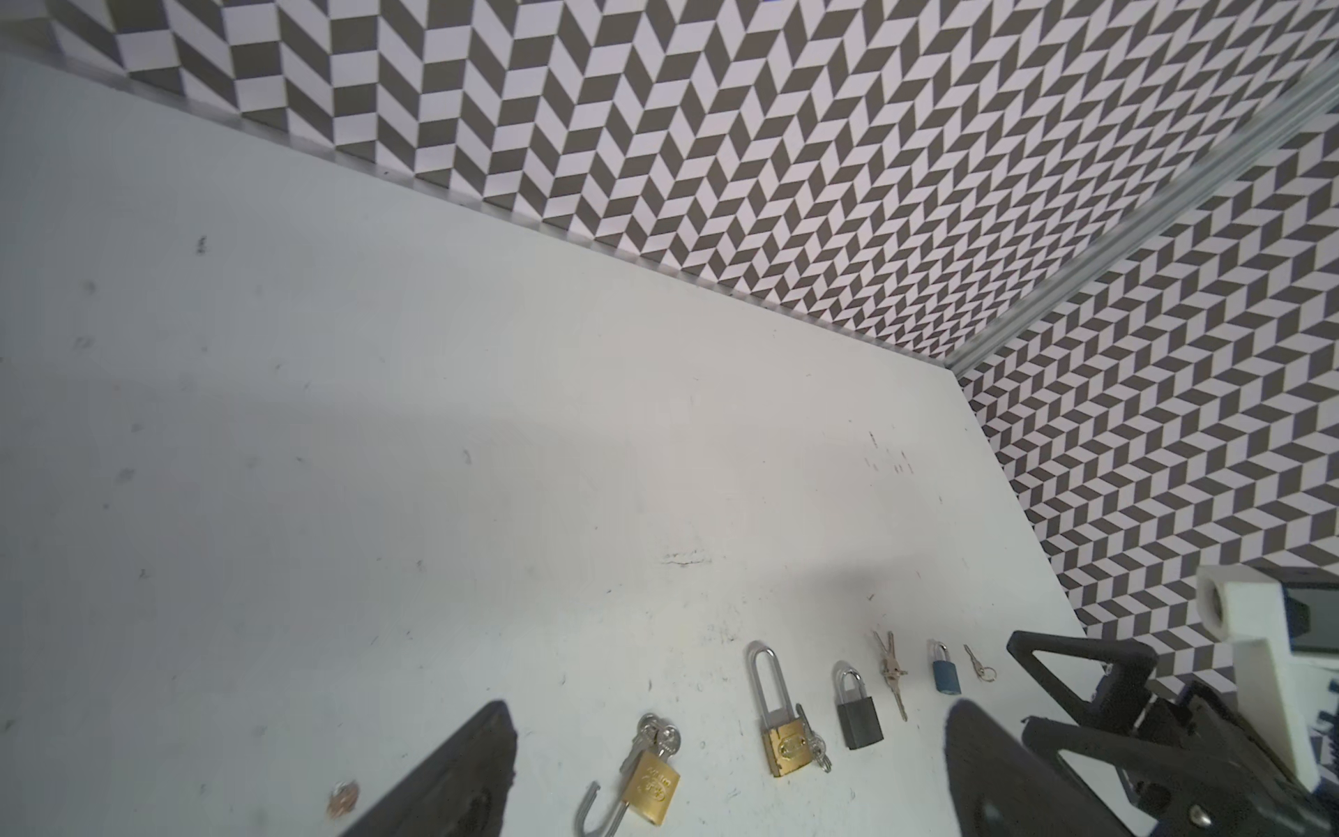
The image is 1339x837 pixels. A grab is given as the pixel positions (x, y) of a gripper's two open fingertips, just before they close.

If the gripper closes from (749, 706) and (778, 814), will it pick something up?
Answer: No

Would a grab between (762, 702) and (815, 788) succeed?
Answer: Yes

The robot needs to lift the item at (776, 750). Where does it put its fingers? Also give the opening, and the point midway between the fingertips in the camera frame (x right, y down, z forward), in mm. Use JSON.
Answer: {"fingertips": [[776, 704], [803, 790]], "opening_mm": 49, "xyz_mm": [43, 177, 312]}

